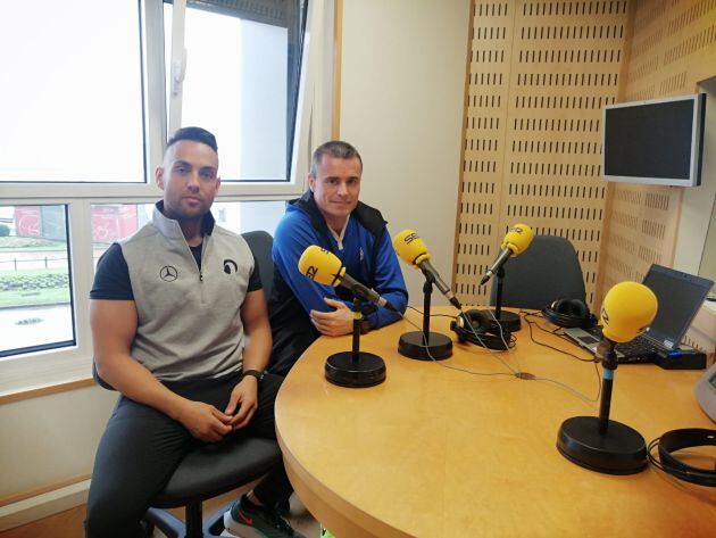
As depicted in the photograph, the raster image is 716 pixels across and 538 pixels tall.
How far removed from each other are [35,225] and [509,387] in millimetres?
2010

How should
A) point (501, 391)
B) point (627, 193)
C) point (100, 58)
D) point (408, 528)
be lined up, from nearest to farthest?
1. point (408, 528)
2. point (501, 391)
3. point (100, 58)
4. point (627, 193)

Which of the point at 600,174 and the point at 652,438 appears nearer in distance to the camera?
the point at 652,438

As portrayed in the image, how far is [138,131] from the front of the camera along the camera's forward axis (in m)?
2.50

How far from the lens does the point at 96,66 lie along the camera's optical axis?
2355mm

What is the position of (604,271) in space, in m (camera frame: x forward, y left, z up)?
(3.12, -1.43, -0.01)

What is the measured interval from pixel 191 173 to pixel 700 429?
64.2 inches

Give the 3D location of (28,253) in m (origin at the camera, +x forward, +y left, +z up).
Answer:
(2.30, 1.40, 0.07)

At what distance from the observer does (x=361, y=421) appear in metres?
1.24

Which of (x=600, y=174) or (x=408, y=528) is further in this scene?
(x=600, y=174)

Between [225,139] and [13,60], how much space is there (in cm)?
96

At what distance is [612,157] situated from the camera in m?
2.63

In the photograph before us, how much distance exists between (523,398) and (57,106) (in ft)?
7.21

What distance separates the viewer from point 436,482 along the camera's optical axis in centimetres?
100

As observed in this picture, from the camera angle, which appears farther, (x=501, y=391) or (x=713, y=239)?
(x=713, y=239)

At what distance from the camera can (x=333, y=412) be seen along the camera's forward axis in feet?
4.23

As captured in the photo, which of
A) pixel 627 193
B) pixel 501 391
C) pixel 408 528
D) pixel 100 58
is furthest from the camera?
pixel 627 193

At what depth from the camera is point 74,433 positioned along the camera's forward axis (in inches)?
90.7

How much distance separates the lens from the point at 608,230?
3072 mm

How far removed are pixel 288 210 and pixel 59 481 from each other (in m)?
1.50

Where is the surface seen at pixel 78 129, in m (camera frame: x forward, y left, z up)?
(2.37, 1.23, 0.62)

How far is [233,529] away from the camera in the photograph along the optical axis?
196 centimetres

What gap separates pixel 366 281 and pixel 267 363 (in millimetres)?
548
